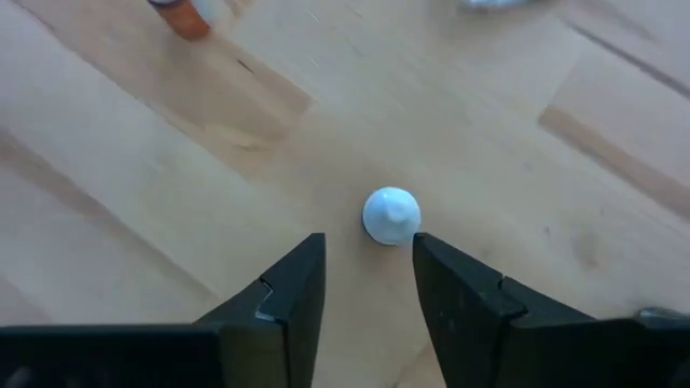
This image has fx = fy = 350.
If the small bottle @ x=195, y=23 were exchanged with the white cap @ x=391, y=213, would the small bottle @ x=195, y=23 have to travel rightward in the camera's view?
Yes.
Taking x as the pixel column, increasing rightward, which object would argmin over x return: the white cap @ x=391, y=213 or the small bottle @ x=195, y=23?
The small bottle.
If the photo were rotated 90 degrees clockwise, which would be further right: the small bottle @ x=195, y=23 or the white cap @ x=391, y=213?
The small bottle.
